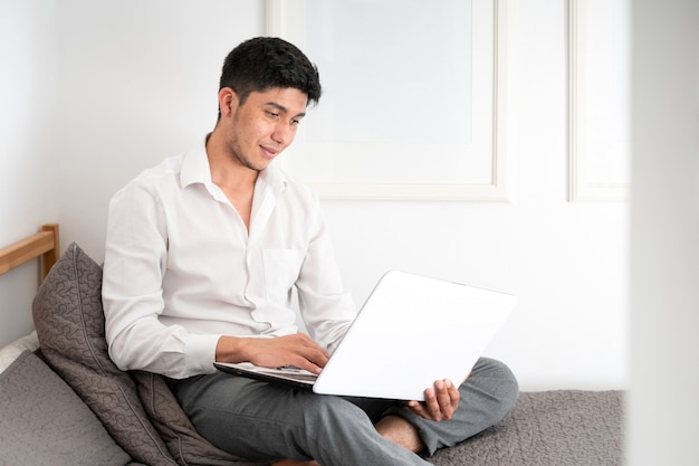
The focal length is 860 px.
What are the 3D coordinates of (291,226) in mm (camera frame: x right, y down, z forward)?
(-128, -15, 1929)

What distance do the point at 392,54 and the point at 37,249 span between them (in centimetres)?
102

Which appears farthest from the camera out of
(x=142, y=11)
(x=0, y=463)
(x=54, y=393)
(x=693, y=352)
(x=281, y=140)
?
(x=142, y=11)

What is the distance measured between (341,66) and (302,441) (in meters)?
1.11

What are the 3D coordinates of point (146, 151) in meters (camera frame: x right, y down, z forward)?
(-0.53, -0.21, 2.26)

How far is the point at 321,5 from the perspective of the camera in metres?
2.24

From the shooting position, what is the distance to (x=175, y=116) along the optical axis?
2252mm

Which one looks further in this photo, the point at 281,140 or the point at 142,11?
the point at 142,11

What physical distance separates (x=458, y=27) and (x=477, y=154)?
1.10 ft

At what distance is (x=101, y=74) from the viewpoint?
2248 millimetres

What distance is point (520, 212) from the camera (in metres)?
2.31

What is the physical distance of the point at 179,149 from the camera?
2264mm

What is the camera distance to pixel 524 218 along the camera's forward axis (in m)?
2.32

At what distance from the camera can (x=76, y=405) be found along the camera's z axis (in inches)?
61.9

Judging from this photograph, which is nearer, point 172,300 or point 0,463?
point 0,463

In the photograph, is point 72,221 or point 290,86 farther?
point 72,221

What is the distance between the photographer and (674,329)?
1.11 ft

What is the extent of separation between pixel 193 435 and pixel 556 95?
1.31m

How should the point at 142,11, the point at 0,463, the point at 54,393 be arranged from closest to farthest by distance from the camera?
the point at 0,463, the point at 54,393, the point at 142,11

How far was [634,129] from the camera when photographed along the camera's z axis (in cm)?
34

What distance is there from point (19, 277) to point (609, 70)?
1576 millimetres

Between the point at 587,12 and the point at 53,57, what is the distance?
4.55ft

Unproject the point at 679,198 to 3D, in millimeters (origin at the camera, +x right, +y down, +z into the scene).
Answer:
(126, -13, 331)
